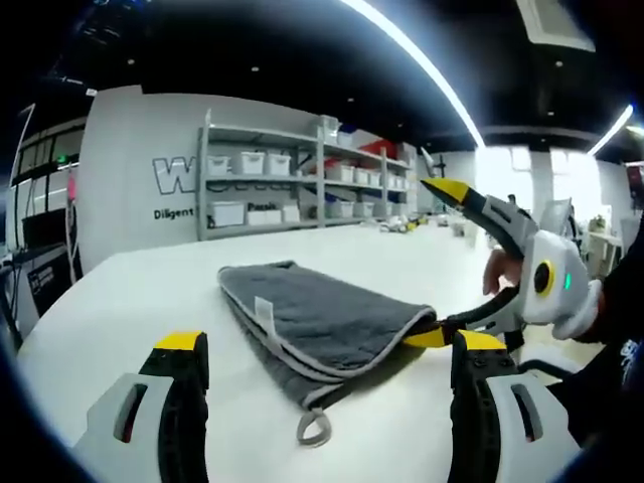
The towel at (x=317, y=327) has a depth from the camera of 20 centimeters.
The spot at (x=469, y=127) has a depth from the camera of 308 centimeters.
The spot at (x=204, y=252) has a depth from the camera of 72 centimeters.
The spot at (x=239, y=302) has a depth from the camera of 27 centimeters.
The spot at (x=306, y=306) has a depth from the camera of 26 centimeters.
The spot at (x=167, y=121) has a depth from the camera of 182 centimeters.
